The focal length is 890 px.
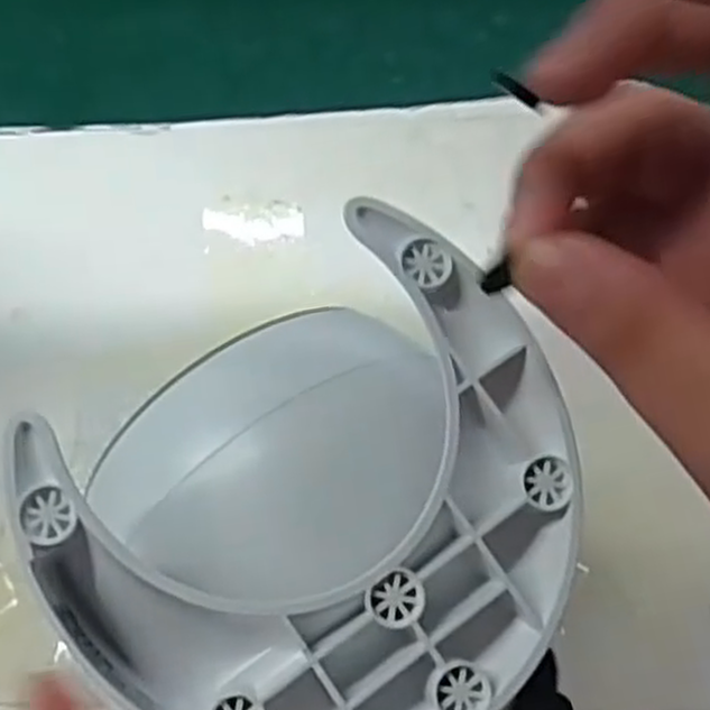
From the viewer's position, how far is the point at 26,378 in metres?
0.37

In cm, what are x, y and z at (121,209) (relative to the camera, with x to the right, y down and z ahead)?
(-11.0, -6.9, 41.7)

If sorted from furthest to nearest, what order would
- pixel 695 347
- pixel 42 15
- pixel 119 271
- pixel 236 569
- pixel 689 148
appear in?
pixel 42 15 → pixel 119 271 → pixel 236 569 → pixel 689 148 → pixel 695 347

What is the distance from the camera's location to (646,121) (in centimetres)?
17.1

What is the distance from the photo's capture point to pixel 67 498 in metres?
0.18

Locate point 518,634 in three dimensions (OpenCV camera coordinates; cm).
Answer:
(3.5, 5.9, 19.0)

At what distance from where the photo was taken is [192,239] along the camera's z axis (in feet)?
1.34

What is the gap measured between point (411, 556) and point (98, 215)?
0.28 m

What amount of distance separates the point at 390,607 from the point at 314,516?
0.091 ft

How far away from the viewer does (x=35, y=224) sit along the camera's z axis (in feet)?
1.33

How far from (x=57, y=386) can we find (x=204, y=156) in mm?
135

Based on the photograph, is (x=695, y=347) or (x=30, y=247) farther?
(x=30, y=247)

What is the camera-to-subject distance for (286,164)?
424 millimetres

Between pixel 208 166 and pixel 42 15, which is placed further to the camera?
pixel 42 15

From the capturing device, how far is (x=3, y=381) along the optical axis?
1.195 ft

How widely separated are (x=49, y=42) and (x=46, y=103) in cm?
7.4

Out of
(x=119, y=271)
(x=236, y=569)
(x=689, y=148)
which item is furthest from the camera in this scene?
(x=119, y=271)

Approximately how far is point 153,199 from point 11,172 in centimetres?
6.8

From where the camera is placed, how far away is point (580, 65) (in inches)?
5.89

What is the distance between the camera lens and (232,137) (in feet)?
1.43

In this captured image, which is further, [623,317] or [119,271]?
[119,271]

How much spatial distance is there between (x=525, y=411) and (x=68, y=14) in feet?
3.08

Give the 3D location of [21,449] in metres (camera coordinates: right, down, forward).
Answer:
(-0.068, 0.019, 0.180)
